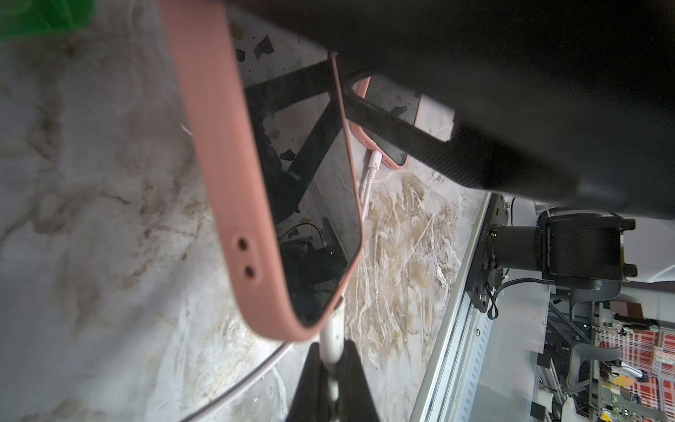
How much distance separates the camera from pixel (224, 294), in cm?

13.4 cm or so.

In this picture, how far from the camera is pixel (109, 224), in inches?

Maybe 4.1 in.

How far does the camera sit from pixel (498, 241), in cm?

Around 36.9 cm.

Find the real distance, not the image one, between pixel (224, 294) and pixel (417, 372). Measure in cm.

My estimate is 22.9 cm.

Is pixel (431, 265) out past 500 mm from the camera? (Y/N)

N

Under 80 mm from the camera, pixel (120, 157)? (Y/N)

N

